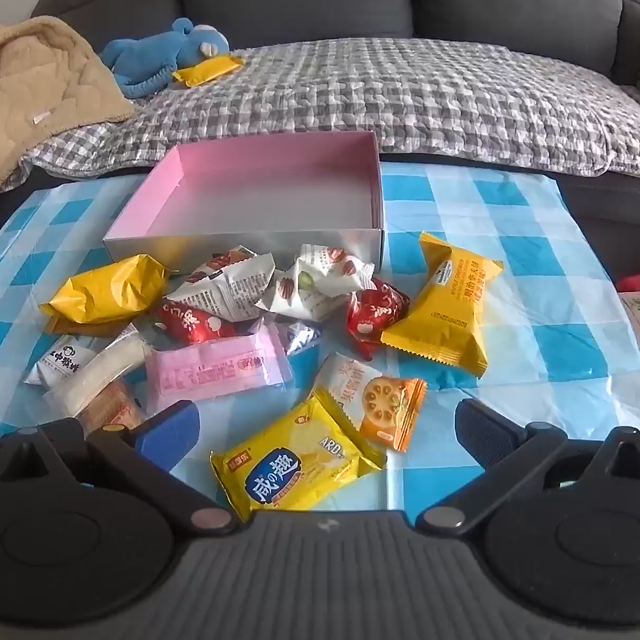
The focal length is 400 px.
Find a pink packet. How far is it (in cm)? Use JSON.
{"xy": [225, 365], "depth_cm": 24.1}
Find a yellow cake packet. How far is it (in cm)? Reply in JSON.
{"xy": [116, 291], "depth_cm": 27.8}
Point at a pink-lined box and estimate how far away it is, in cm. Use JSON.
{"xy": [264, 193], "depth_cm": 42.4}
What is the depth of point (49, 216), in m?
0.451
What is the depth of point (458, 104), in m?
0.447
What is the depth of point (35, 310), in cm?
33.6
